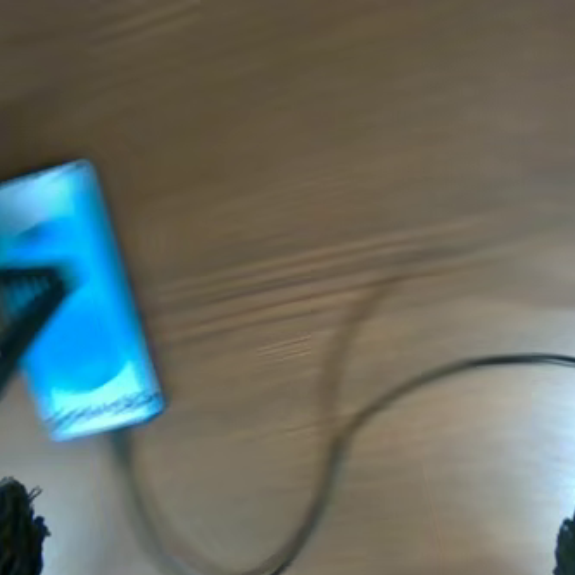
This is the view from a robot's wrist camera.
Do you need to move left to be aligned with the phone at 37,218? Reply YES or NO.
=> YES
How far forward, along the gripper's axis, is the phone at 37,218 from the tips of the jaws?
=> Still 0.246m.
